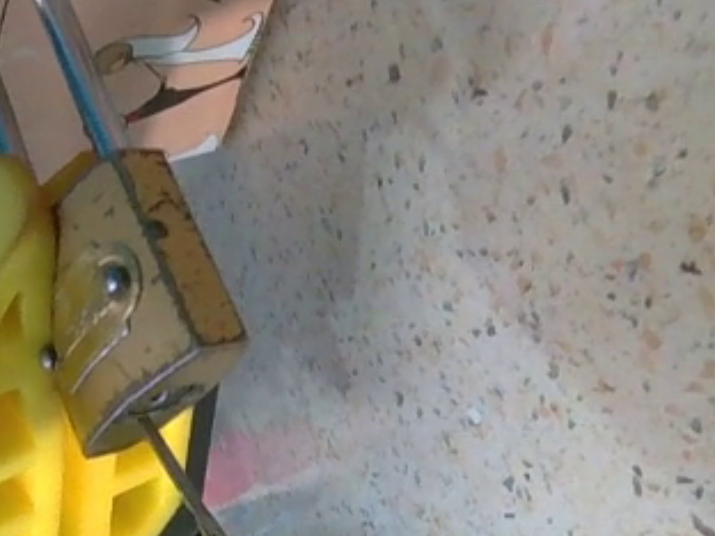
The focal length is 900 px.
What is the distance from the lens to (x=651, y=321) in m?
0.118

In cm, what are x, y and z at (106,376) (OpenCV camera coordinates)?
(-2.9, 1.3, 10.1)

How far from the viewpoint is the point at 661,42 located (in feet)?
0.344

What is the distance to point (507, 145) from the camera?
135 mm

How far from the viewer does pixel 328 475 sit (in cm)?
24.8

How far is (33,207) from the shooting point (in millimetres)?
103

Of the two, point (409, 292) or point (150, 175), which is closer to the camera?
point (150, 175)

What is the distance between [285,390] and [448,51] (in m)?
0.144

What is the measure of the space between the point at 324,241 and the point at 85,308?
106 mm

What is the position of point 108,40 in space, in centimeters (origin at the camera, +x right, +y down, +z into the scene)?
(-4.5, -4.1, 16.3)

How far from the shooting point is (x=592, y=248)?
12.5 cm

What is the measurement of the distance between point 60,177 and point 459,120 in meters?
0.064

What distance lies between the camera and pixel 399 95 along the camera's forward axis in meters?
0.158

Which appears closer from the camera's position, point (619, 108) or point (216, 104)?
point (619, 108)

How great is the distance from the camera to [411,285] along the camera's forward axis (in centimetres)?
17.4

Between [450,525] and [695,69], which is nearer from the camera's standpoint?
[695,69]

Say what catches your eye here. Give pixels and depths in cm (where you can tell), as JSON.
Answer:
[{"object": "small brass padlock", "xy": [143, 301], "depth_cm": 9.9}, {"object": "key", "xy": [209, 521]}]

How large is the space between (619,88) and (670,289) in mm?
25
